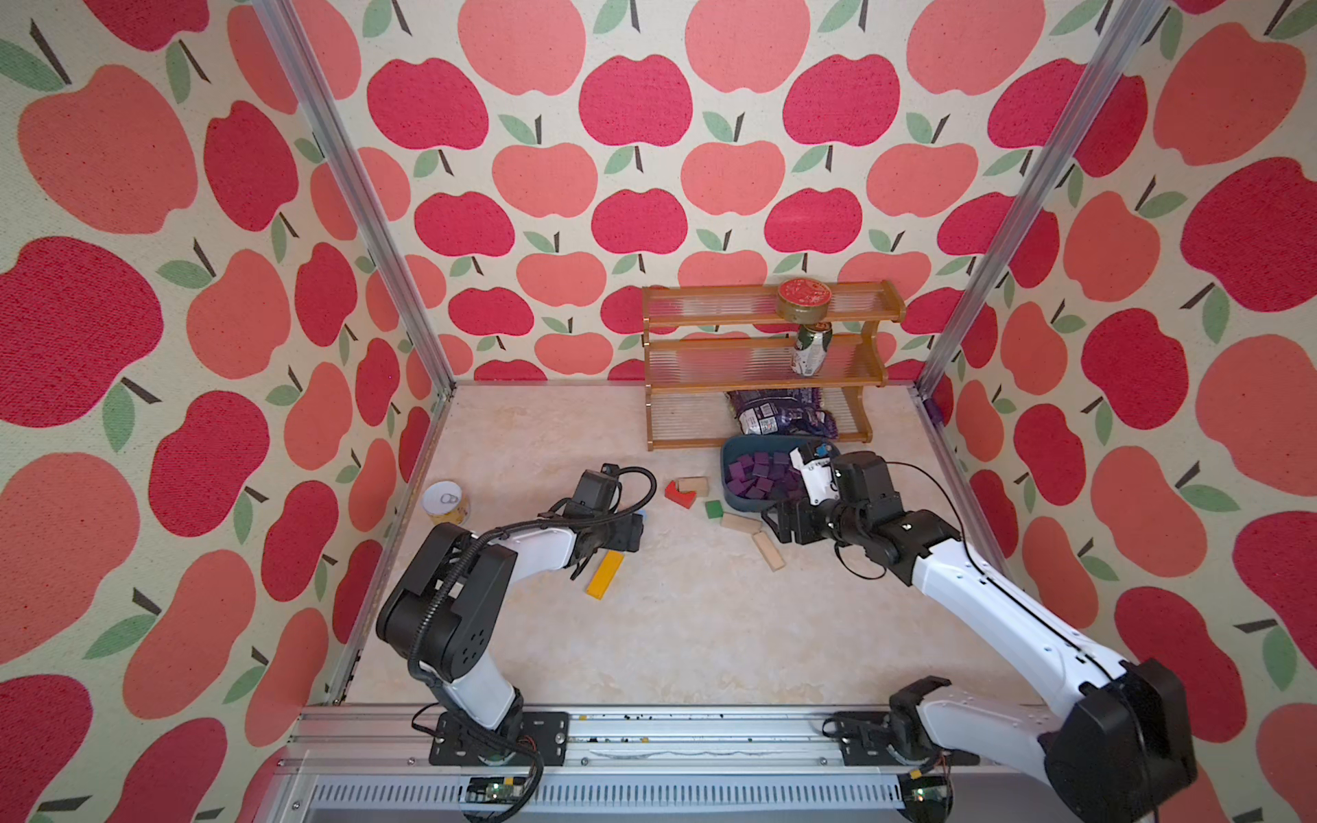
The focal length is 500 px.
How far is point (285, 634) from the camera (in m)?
0.73
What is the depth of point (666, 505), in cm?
101.9
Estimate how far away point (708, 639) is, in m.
0.85
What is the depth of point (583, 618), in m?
0.88
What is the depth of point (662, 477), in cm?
105.9
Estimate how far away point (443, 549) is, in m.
0.51
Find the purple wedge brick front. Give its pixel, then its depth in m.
(737, 473), 1.040 m
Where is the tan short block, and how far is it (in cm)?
(701, 485), 102.8 cm
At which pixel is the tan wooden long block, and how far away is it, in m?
(768, 550), 0.948 m
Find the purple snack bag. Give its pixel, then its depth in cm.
(761, 411), 108.3 cm
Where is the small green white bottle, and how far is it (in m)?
(809, 356), 0.984 m
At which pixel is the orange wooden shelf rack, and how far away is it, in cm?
(721, 361), 121.8 cm
